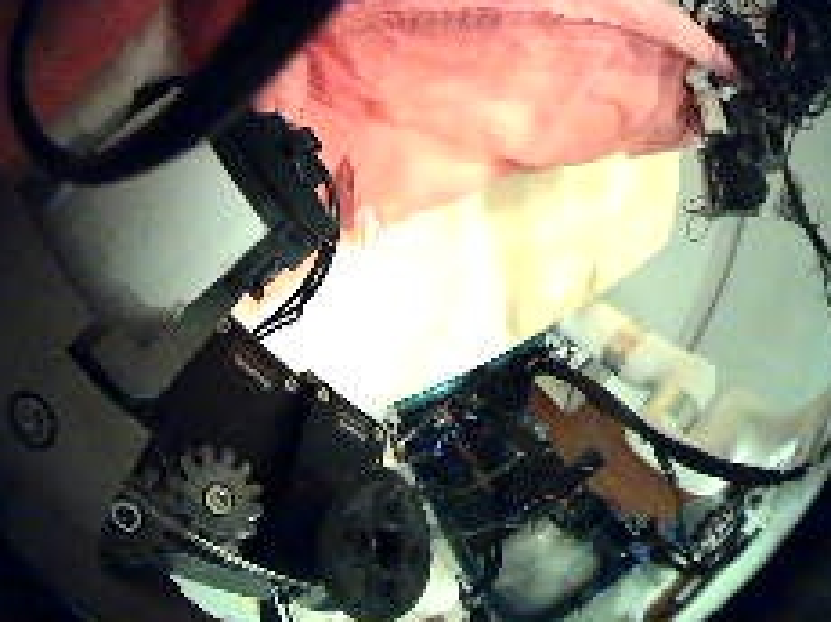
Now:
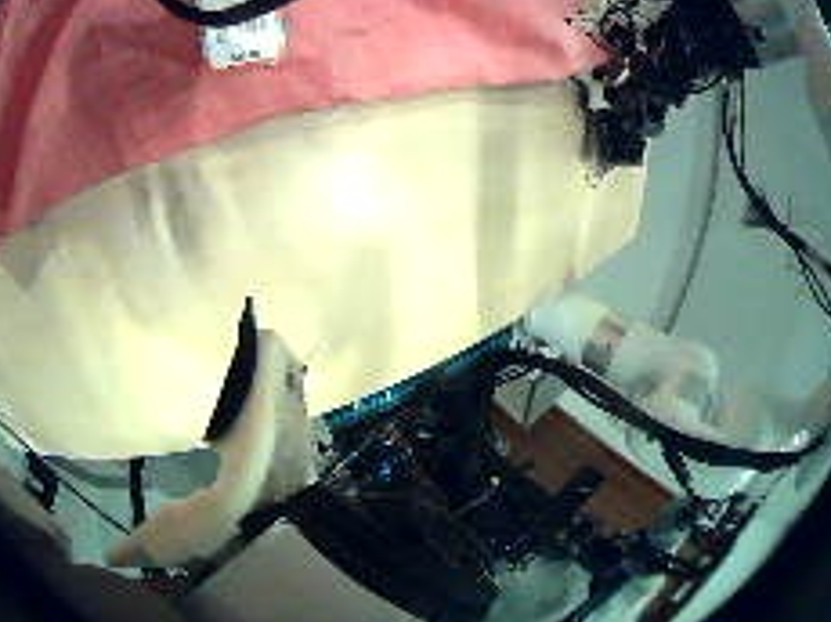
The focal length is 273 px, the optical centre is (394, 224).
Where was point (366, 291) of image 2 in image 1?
[431, 320]
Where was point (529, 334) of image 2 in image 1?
[562, 337]
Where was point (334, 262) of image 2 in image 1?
[409, 305]
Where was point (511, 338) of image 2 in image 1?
[545, 340]
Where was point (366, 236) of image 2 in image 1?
[431, 287]
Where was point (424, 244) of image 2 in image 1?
[472, 285]
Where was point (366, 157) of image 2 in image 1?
[430, 237]
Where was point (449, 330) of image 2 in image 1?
[491, 340]
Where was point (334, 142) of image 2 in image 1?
[408, 232]
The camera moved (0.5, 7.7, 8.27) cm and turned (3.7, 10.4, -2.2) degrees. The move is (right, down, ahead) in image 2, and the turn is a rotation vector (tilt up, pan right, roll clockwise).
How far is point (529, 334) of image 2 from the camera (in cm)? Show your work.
In image 1: (562, 337)
Lens distortion: too large to triangulate
Depth ≈ 41.1 cm
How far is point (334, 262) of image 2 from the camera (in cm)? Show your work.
In image 1: (409, 305)
Lens distortion: small
With the camera's turn undone = (409, 305) rotated by (-3.7, -10.4, 2.2) degrees = (355, 325)
Shift in y = 325 − 262 = 63 px
Pixels from centre = 325 − 224 = 101 px
Depth = (focal length × move down − pixels from centre × move ahead) / shift = (273 × 7.7 − 101 × 8.27) / 63 = (2102.1 − 835.27) / 63 = 1266.83 / 63 = 20.1 cm
